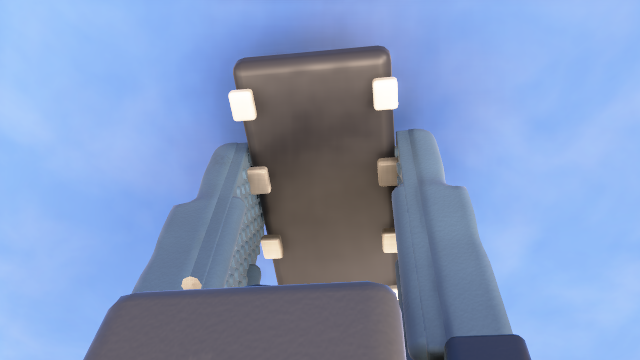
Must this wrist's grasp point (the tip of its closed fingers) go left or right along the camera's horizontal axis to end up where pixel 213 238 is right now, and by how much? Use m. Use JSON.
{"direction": "left", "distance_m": 0.025}

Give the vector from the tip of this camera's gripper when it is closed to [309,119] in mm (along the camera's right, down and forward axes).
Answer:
(-5, -15, -19)

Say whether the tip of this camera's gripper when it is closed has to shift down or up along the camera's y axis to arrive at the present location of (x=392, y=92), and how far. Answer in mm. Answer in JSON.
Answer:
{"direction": "up", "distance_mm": 20}

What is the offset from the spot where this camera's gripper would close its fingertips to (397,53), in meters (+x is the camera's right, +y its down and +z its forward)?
(0.022, -0.039, 0.009)

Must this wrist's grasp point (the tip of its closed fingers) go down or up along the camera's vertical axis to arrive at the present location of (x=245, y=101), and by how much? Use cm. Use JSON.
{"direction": "up", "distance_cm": 1.9}

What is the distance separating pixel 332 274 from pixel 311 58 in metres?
0.071

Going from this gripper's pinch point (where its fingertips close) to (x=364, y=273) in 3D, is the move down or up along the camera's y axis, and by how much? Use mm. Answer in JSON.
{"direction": "down", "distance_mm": 30}

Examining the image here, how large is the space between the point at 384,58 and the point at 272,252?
6.7 centimetres

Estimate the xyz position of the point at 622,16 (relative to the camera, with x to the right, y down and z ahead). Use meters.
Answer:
(0.089, -0.048, 0.158)

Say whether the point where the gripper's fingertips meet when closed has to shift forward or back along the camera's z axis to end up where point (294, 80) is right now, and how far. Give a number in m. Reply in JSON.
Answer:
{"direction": "back", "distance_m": 0.025}

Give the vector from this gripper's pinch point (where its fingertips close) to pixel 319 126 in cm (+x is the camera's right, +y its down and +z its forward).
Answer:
(-0.2, -1.3, -1.8)

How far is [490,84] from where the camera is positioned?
0.172 meters

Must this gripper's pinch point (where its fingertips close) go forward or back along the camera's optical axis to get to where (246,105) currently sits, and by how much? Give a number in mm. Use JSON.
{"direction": "back", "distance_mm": 24}

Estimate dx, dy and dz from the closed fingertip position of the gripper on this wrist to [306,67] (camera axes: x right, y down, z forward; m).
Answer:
(-0.005, -0.027, -0.027)

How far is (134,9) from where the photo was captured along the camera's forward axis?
0.539 ft

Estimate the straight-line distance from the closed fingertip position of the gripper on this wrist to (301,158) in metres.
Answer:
0.015

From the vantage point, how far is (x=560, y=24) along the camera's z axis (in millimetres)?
160

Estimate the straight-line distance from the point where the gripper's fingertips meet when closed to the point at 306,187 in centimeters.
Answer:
1.0

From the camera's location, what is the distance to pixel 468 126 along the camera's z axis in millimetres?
180

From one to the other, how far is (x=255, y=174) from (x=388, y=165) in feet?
0.118
